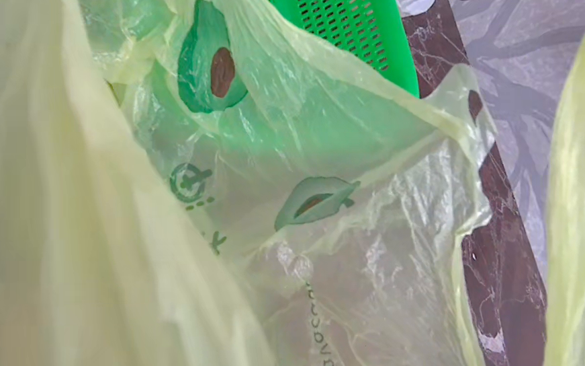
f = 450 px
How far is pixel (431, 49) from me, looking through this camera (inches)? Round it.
About 27 in.
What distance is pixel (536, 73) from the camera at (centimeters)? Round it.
About 79 cm.
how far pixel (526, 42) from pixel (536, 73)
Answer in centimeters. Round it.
About 5 cm.
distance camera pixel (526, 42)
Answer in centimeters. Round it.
About 80 cm.
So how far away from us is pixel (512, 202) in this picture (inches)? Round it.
About 30 in.
